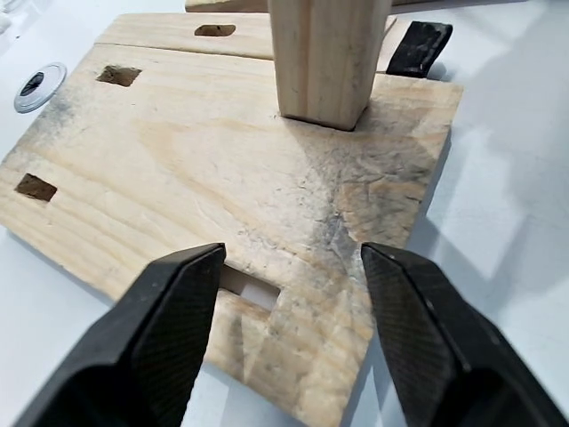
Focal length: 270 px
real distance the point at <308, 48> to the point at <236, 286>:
0.101 m.
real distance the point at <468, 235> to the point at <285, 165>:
0.094 m.
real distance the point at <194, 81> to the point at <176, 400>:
0.168 m.
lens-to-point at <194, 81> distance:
0.164 m.
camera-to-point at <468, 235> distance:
0.130 m.
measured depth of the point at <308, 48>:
0.106 m.
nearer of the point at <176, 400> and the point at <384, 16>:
The point at <176, 400>.
